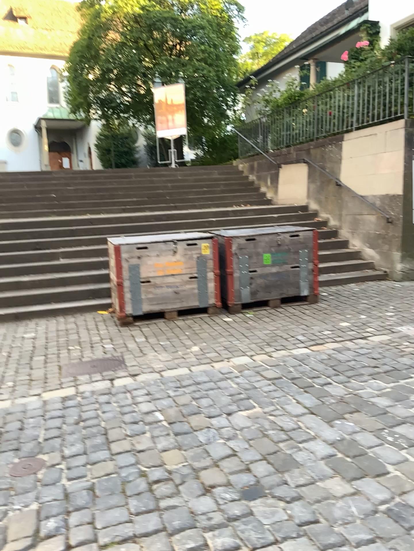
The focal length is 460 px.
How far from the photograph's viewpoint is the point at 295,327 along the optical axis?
15.6ft

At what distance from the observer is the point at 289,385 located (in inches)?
129

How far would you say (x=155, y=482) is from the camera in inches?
86.8

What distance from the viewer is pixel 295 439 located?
2.55 metres

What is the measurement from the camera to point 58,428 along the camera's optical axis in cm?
283

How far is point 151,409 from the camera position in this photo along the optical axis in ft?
9.88

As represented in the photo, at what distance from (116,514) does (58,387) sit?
64.4 inches

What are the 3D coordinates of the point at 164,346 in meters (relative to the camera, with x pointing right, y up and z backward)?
(-0.39, -0.72, -4.28)

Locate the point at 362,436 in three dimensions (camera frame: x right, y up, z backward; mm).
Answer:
(853, -917, -2506)

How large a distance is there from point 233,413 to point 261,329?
1896 millimetres

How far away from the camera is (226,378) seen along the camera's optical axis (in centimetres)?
347

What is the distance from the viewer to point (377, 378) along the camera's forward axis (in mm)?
3305

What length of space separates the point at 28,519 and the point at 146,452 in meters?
0.68

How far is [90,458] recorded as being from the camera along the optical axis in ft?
8.08

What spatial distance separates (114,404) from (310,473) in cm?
144

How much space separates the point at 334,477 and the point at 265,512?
412 millimetres

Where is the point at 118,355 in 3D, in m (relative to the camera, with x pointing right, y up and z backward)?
(-0.78, -0.77, -4.09)
